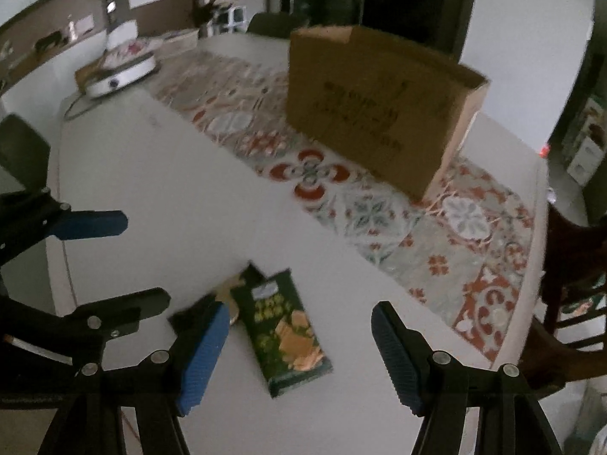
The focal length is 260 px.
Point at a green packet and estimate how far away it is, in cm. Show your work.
Pixel: (286, 330)
Endpoints: (251, 344), (309, 319)
Size in the image = √((309 - 251)² + (344 - 319)²) = 63 px
Real size ≈ 4.7 cm
Depth = focal length · real size / size in the image = 260 · 4.7 / 63 = 19.4 cm
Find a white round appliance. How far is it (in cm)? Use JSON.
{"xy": [122, 73], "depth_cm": 50.5}
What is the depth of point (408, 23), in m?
1.13
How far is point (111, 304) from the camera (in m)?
0.10
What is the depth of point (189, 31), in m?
0.77
